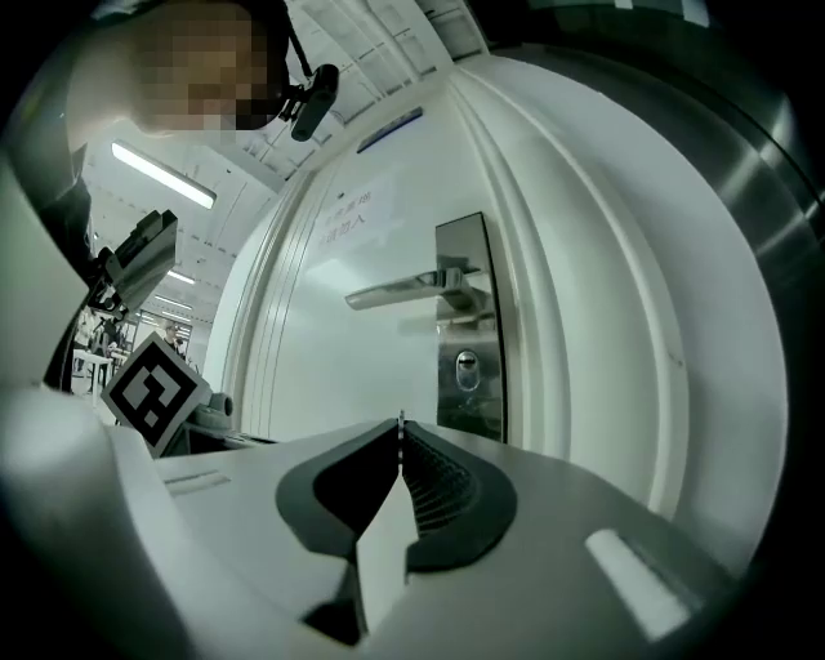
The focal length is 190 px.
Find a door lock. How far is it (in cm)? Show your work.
Location: (465, 370)
Edges: (467, 349), (467, 392)
Span in pixels = 392 - 349 = 43 px
Actual span ≈ 4.1 cm
Distance = focal length · actual span / span in pixels = 190 · 4.1 / 43 = 18.1 cm
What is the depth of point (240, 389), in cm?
55.8
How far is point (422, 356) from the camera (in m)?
0.226
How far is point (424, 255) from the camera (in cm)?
26.7
